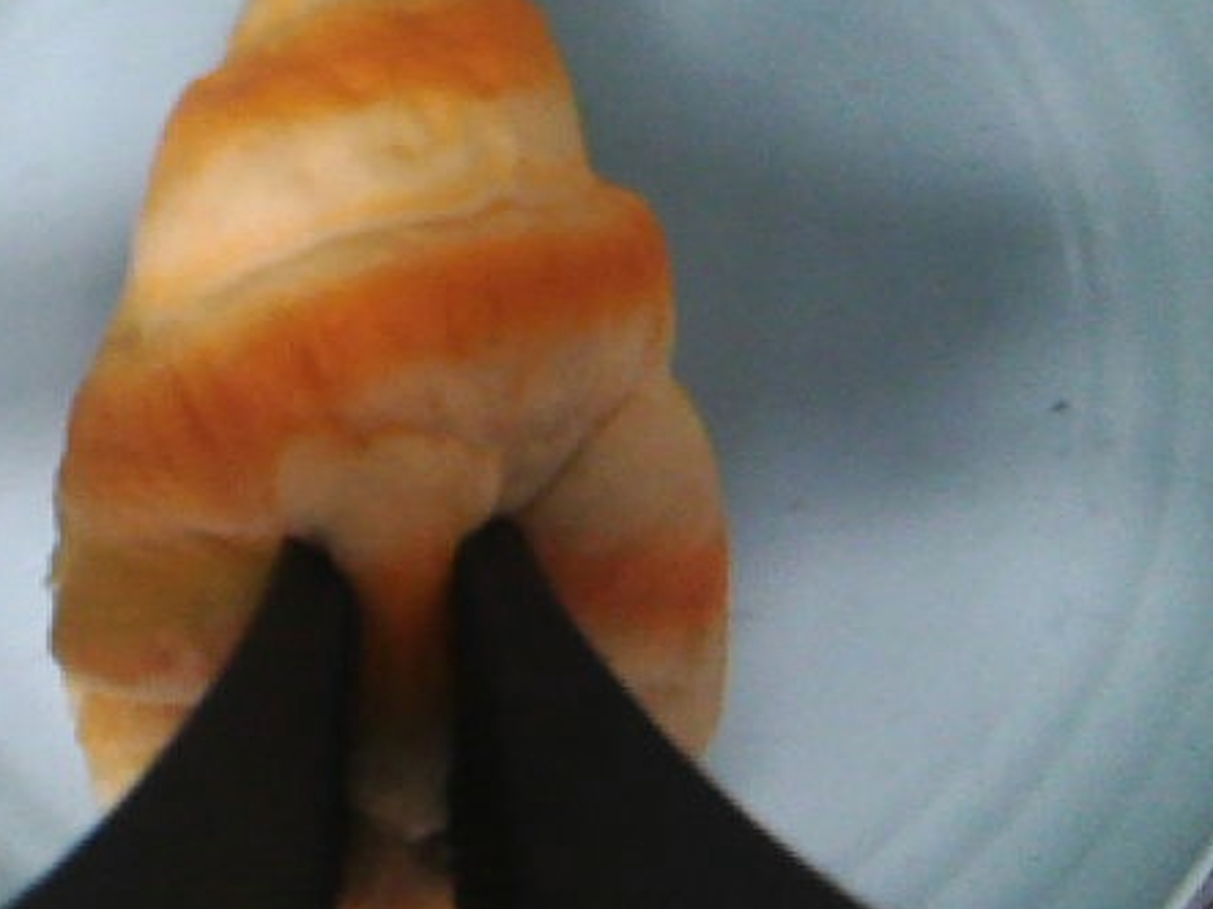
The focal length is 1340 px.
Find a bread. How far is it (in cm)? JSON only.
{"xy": [387, 332], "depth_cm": 11.3}
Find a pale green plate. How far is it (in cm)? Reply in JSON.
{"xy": [910, 4], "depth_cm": 17.3}
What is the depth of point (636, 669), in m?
0.125
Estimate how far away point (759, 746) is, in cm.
18.8
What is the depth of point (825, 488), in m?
0.184
